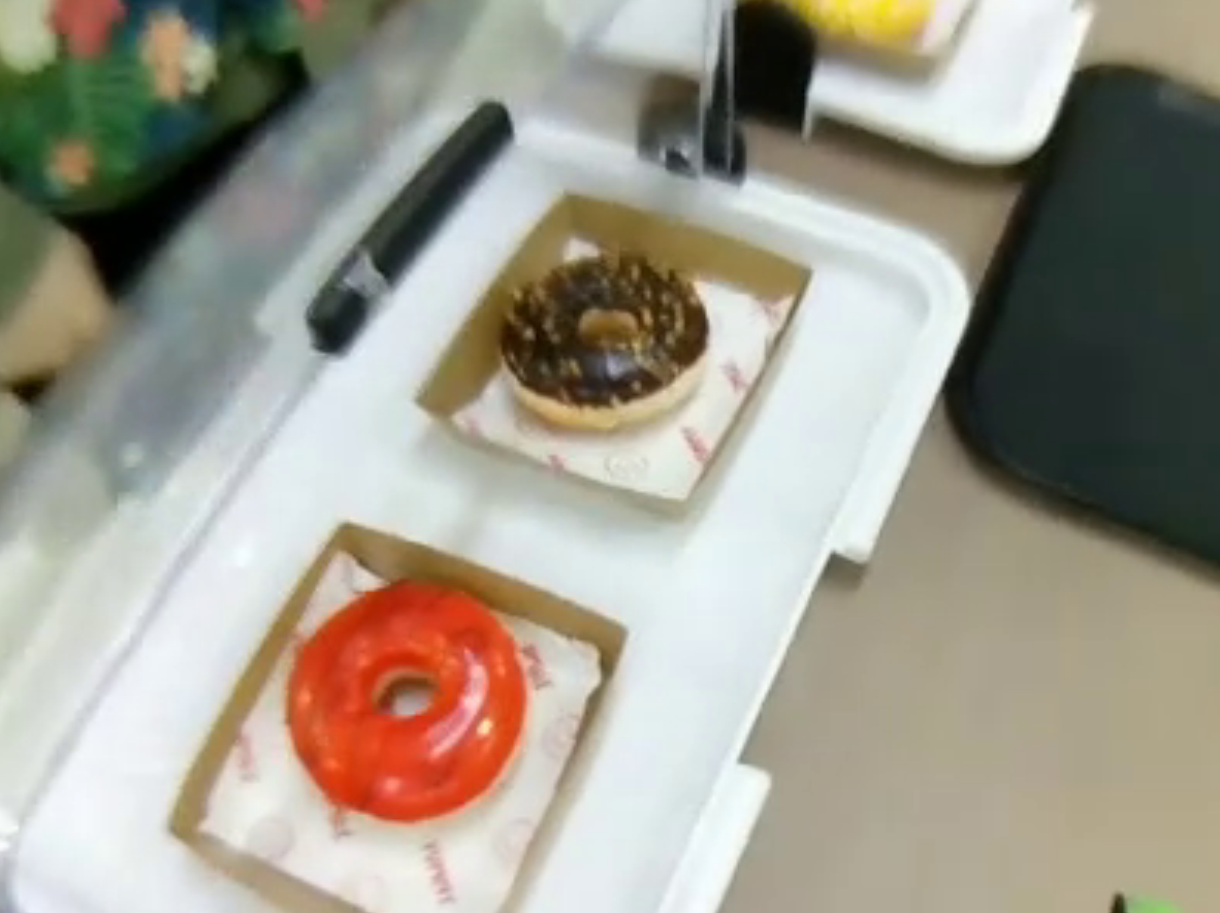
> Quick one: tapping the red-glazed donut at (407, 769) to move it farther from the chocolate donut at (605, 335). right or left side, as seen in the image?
Right.
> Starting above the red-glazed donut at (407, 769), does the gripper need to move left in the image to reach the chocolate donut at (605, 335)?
No.
